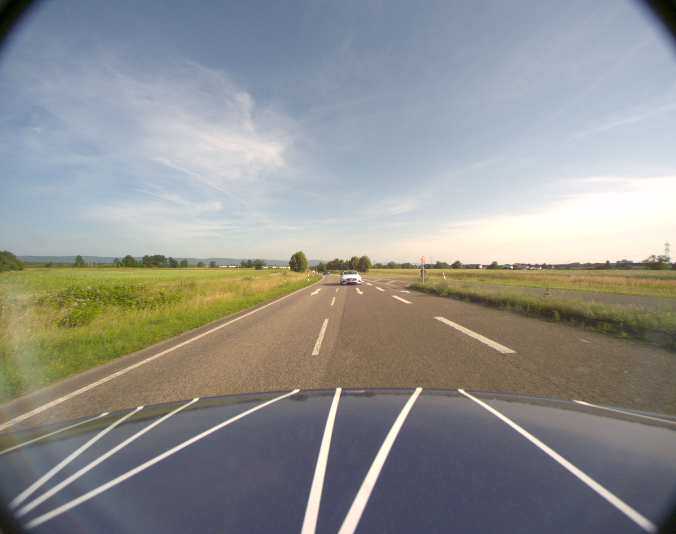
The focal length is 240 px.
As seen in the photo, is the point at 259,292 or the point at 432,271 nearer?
the point at 259,292

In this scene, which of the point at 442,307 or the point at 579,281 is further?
the point at 579,281

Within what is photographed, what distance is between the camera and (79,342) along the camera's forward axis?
19.0 ft

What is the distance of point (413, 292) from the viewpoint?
1545 cm

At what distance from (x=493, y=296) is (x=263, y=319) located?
30.3 ft

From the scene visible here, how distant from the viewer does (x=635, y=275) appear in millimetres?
27488

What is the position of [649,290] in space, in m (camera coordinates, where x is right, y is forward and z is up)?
(25.70, 19.70, -1.70)

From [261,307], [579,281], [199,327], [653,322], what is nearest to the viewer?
[653,322]

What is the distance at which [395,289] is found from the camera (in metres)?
18.5

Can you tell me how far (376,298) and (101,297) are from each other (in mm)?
12175

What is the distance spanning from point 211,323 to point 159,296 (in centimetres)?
754

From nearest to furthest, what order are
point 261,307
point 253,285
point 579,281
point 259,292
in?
point 261,307
point 259,292
point 253,285
point 579,281

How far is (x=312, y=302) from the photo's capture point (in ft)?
40.1

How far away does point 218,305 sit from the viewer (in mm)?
11618

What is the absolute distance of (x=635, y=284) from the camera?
22235 millimetres

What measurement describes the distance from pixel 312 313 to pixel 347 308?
1577mm

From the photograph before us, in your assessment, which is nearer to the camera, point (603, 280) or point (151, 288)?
point (151, 288)

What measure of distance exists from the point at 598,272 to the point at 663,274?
587 centimetres

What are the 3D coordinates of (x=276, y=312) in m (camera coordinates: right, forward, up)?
(-2.56, 9.69, -1.75)

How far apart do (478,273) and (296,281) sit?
109ft

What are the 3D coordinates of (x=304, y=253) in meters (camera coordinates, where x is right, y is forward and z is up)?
(-10.75, 73.75, 5.06)

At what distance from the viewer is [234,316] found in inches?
351

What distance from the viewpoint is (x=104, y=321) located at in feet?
25.9
